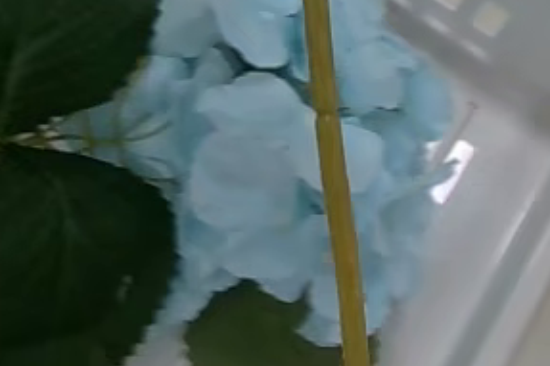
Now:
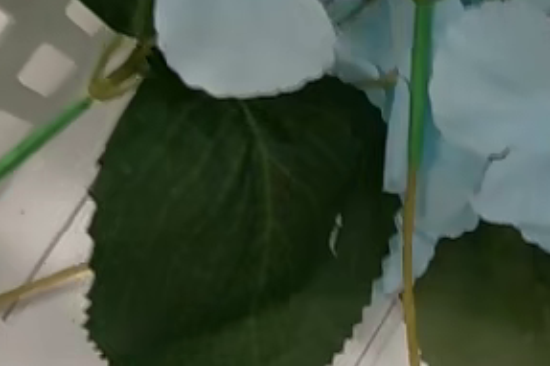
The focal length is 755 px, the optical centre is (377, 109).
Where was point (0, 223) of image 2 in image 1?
out of view
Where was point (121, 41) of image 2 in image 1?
out of view
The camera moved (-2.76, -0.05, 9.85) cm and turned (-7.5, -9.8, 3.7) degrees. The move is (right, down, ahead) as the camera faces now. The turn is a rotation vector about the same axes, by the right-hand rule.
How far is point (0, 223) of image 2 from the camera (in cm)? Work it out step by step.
Same point in image 1: out of view, so can't triangulate
Depth by eye ≈ 25.4 cm
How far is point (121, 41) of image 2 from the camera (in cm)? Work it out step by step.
Same point in image 1: out of view, so can't triangulate
Depth by eye ≈ 25.8 cm
